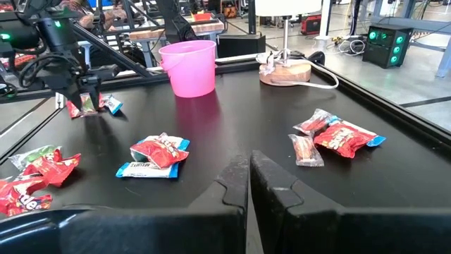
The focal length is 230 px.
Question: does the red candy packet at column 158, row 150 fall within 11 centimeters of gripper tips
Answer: nope

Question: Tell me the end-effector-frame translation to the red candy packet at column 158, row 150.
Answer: left 10.9 centimeters, then down 10.0 centimeters, then forward 21.2 centimeters

